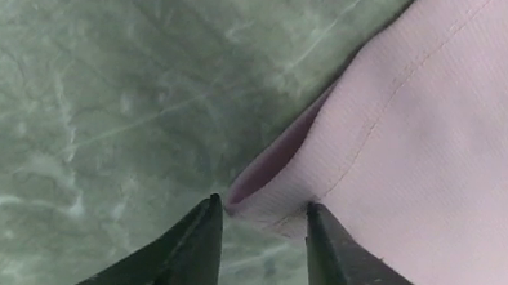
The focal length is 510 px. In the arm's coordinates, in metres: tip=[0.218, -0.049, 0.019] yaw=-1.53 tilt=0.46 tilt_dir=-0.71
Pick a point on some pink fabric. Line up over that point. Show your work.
Pink fabric: at (504, 145)
Going straight down, the gripper lands at: (256, 196)
Error right in the picture ≈ 0.089 m
Error up in the picture ≈ 0.004 m
Picture right, in the arm's axes = (cos(yaw), sin(yaw)) = (cos(-1.53), sin(-1.53)) = (0.041, -0.999)
Picture up, in the arm's axes = (-sin(yaw), cos(yaw)) = (0.999, 0.041)
Move = error right × picture right + error up × picture up = 0.089 × (0.041, -0.999) + 0.004 × (0.999, 0.041) = (0.008, -0.089) m
Goal = tip + move = (0.218, -0.049) + (0.008, -0.089) = (0.226, -0.138) m
Length of the move = √(0.008² + (-0.089)²) = 0.089 m
Already lined up (within 0.02 m)? 0.089 ≥ 0.02, so no
